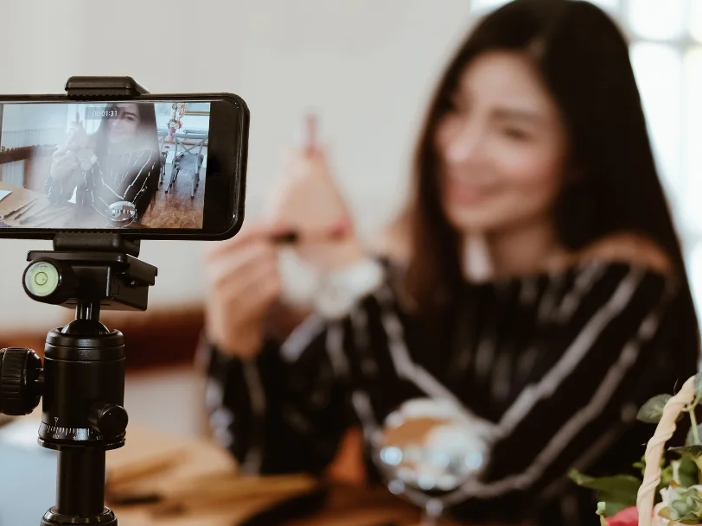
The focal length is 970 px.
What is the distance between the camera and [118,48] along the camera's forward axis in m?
2.47

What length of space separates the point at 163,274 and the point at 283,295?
1.08 feet

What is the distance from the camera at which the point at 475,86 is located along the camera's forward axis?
51.2 inches

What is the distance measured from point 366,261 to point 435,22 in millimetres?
1571

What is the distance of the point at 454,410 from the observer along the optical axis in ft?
3.37

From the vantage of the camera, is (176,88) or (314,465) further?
(176,88)

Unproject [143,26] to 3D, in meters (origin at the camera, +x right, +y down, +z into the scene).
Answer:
(-0.53, -0.61, 2.52)

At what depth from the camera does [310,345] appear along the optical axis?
1454 millimetres

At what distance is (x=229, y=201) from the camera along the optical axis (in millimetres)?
439

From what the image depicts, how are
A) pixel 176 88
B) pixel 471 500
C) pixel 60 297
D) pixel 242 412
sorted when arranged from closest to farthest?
pixel 60 297 → pixel 471 500 → pixel 242 412 → pixel 176 88

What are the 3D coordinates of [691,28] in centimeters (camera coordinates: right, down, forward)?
(129, -89, 359)

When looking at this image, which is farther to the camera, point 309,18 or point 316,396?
point 309,18

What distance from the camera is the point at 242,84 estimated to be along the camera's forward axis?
2733mm

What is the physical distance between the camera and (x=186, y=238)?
1.48 ft

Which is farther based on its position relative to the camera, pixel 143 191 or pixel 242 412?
pixel 242 412

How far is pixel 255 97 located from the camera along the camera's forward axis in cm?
276

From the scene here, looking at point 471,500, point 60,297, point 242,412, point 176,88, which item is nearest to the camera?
point 60,297

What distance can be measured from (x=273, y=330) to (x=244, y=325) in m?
1.19

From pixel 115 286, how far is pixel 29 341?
1998 millimetres

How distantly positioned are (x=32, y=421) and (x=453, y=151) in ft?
2.16

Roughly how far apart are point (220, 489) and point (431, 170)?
0.56m

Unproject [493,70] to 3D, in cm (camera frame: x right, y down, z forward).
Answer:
(19, -26, 127)

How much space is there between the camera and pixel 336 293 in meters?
1.50
